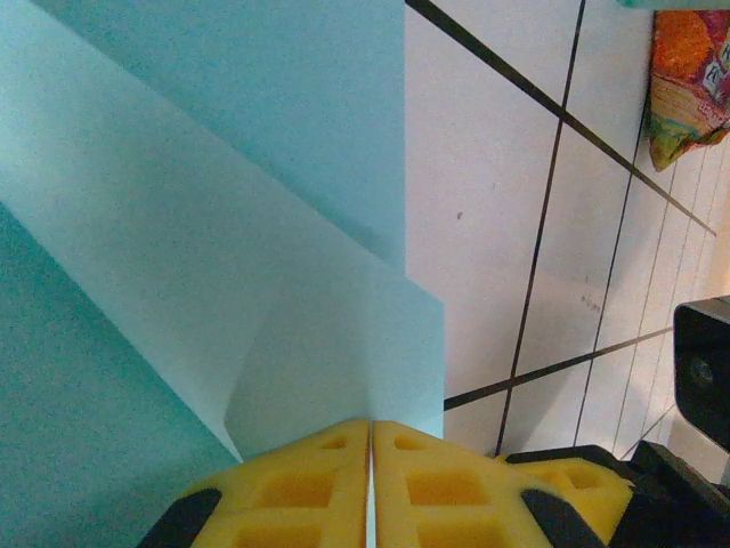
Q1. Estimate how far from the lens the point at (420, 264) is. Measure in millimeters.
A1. 116

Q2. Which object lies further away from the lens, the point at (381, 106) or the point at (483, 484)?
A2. point at (381, 106)

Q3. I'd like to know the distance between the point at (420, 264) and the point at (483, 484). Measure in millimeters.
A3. 61

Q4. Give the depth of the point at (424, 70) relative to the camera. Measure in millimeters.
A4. 103

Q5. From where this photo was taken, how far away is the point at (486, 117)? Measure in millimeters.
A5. 125

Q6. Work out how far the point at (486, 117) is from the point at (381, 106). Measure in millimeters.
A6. 43

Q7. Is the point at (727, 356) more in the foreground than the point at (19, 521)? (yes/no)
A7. No

